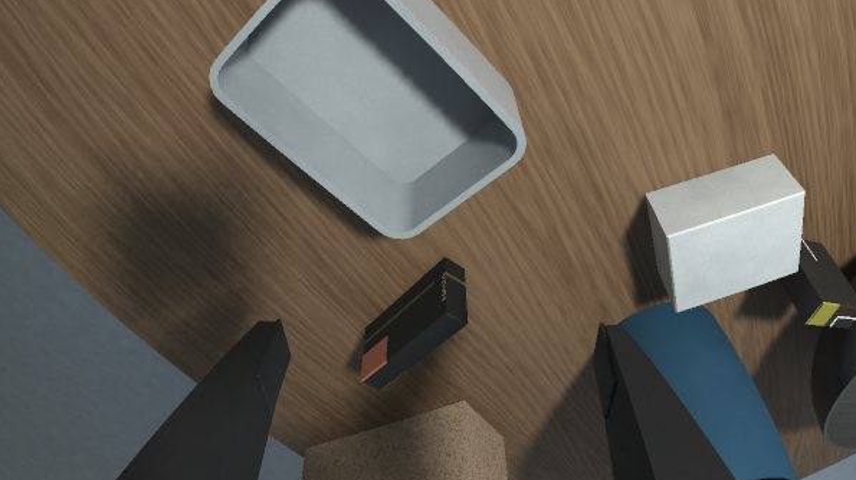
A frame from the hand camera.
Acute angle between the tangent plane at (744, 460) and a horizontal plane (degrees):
89 deg
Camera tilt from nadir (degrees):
40 deg
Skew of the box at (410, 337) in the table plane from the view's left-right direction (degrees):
51 deg
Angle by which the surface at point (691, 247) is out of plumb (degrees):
90 deg
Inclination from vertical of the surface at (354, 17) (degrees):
90 deg
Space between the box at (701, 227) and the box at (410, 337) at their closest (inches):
4 inches
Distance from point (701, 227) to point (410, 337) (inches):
5 inches
